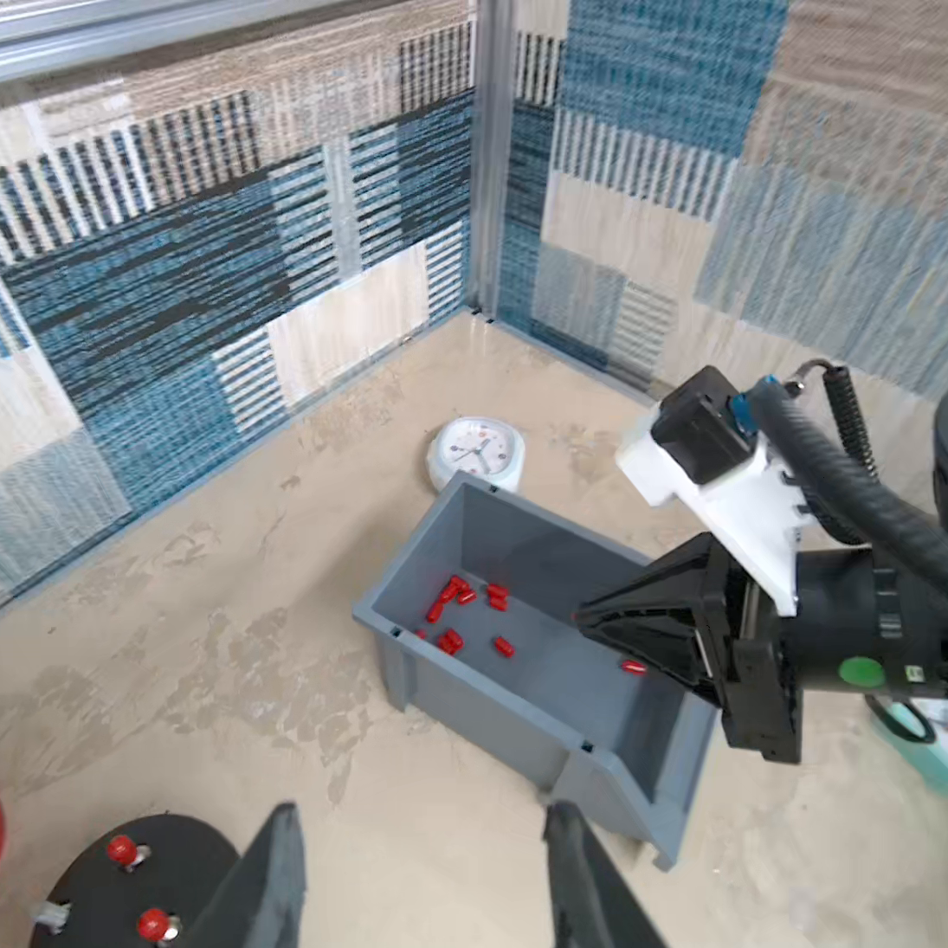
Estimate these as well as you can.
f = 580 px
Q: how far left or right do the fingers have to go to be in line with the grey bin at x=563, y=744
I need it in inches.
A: 3.1 in right
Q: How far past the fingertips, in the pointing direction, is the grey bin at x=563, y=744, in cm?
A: 18.7 cm
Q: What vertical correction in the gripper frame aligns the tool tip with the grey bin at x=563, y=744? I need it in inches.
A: 7.4 in down
